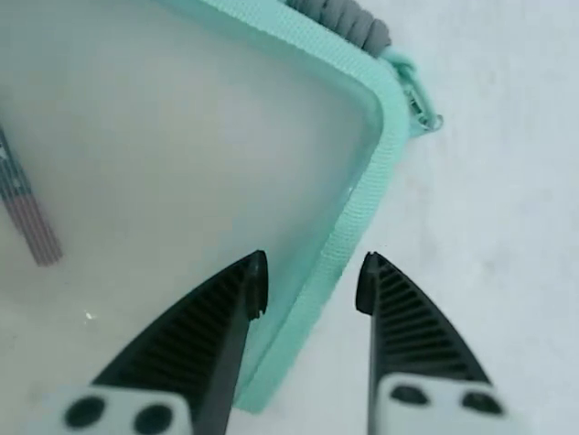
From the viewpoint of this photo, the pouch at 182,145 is 6.3 inches away.
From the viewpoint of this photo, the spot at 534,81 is 6.3 inches away.
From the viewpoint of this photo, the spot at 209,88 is 6.1 inches away.
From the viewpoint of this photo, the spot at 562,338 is 7.0 inches away.
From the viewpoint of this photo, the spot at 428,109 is 6.2 inches away.
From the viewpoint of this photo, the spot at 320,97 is 6.1 inches away.
